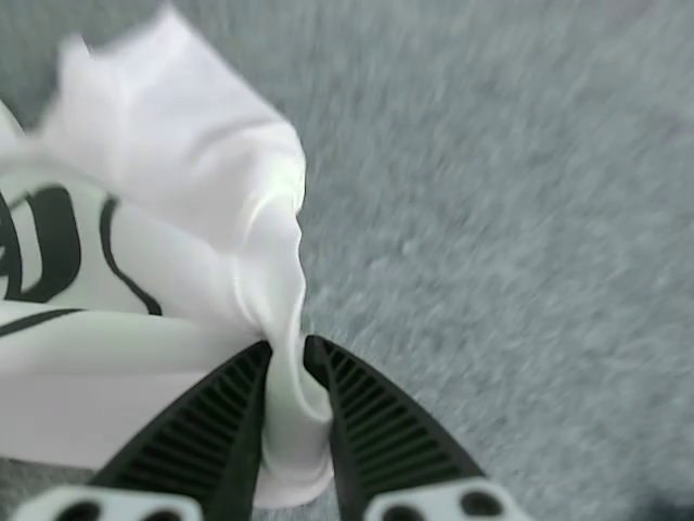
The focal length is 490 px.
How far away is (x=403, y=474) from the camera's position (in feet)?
0.273

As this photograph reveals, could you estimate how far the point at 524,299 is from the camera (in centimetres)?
25.4

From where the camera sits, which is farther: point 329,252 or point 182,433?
point 329,252

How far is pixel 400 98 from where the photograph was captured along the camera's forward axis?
0.273 m

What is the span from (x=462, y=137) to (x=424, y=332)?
0.363 ft

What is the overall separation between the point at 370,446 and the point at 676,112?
0.294 m

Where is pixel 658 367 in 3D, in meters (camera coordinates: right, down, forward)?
(0.156, 0.055, 0.252)

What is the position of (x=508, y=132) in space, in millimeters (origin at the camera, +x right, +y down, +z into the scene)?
(86, -71, 274)

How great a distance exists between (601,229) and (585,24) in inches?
4.99

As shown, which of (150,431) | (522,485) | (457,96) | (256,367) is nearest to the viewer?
(150,431)

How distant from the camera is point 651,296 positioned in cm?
26.0

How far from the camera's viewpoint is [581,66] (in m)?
0.286

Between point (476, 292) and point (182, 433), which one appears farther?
point (476, 292)

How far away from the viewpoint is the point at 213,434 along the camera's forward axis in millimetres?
90

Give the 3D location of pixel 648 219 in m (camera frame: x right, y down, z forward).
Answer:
(0.162, -0.022, 0.270)

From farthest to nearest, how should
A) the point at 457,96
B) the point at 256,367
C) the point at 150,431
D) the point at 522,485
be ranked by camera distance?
the point at 457,96
the point at 522,485
the point at 256,367
the point at 150,431

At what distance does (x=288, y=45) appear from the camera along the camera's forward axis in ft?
0.897

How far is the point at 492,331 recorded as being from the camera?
249mm

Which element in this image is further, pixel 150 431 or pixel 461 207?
pixel 461 207

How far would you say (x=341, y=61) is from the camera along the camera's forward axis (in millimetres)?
274

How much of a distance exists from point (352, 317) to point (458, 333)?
0.177 ft

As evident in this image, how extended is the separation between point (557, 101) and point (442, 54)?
0.071m

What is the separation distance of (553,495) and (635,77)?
23.6 cm
